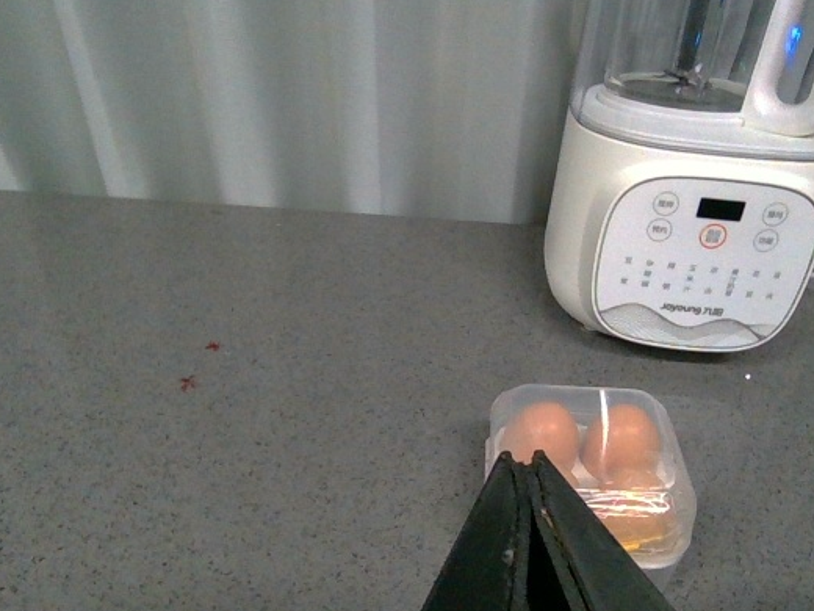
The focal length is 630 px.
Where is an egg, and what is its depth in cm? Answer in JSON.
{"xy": [619, 447], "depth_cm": 32.5}
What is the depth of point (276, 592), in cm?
29.9
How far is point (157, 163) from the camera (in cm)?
69.7
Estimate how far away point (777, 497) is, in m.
0.373
